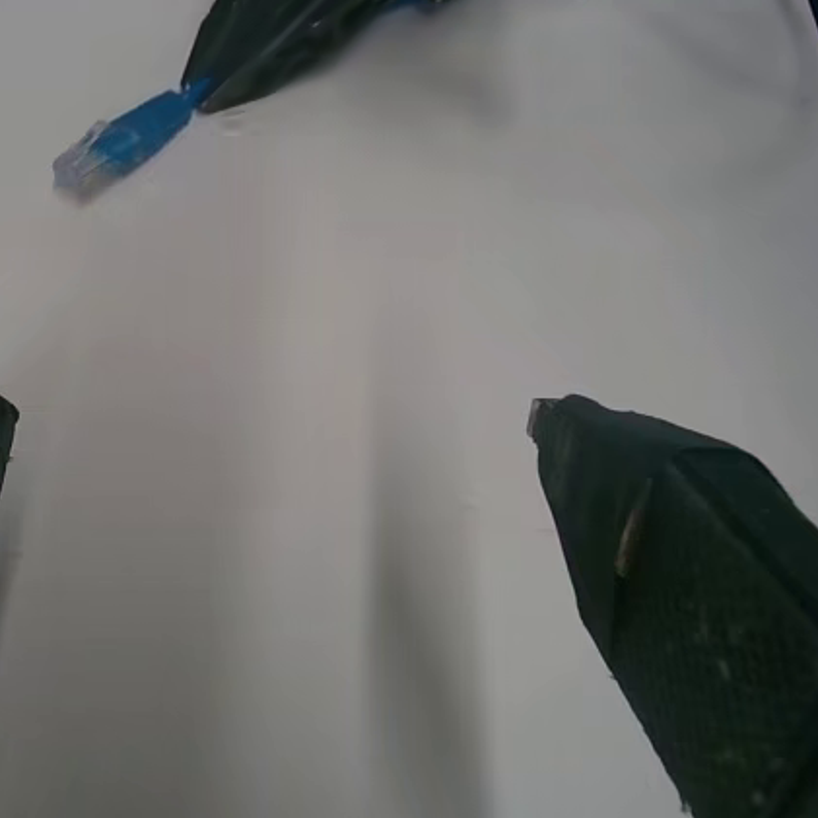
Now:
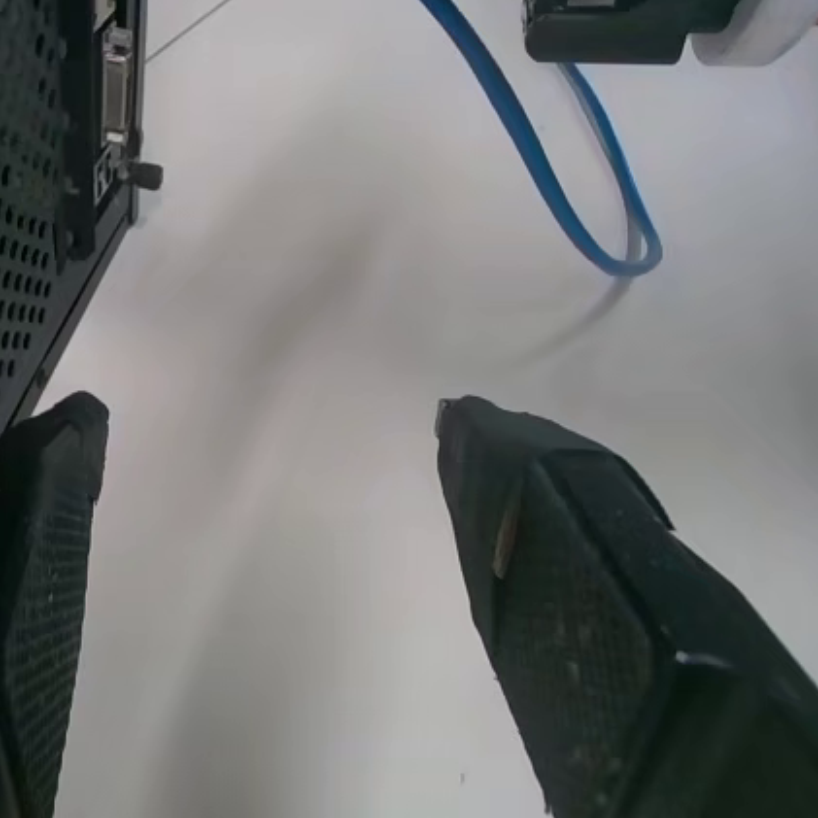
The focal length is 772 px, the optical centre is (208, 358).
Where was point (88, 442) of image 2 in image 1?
on the gripper
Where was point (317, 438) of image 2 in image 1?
[38, 42]
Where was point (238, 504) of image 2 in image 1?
out of view
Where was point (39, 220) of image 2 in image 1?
out of view
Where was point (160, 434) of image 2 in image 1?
out of view
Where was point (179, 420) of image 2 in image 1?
out of view
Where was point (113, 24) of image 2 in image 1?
out of view
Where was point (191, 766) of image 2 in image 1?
out of view
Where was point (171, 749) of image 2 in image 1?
out of view
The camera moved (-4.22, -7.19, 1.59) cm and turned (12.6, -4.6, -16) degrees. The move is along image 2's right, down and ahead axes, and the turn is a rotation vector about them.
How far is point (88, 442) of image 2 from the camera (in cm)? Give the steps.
In image 1: it moves with the camera, so can't triangulate
Estimated depth: about 10.3 cm
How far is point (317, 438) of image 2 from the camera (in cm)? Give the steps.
In image 1: (38, 42)
Lens distortion: small
Corrected for the turn = (38, 42) rotated by (-12.6, 4.6, 16) degrees = (174, 204)
Disparity in y = 204 - 438 = -234 px
Pixels from centre = 204 - 358 = -154 px
Depth = (focal length * move down - pixels from centre * move ahead) / disparity = (772 * (-7.19) - (-154) * 1.59) / (-234) = (-5550.68 - (-244.86)) / (-234) = -5305.82 / (-234) = 22.7 cm
